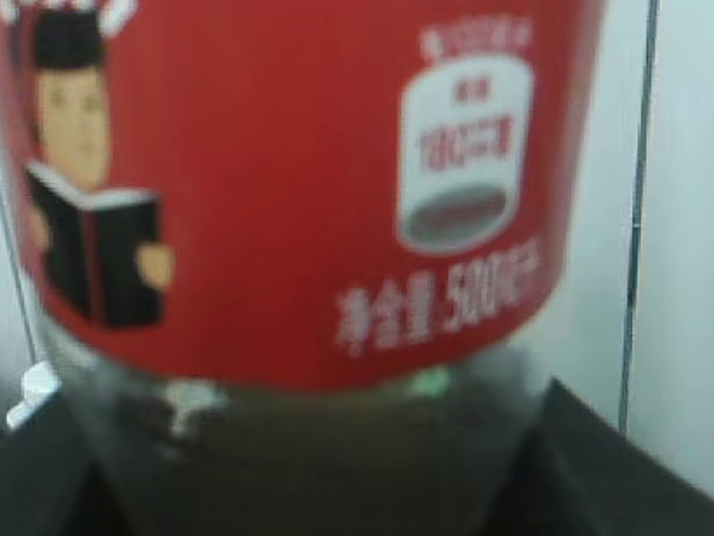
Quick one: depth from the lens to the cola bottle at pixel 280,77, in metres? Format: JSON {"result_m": 0.054}
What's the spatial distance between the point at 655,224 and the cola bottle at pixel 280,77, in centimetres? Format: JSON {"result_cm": 40.4}
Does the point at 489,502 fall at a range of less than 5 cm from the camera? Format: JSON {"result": false}
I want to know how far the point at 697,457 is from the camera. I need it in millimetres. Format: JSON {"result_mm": 480}
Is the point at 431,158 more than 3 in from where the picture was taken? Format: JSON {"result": false}
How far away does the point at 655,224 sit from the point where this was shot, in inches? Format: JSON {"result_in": 16.9}
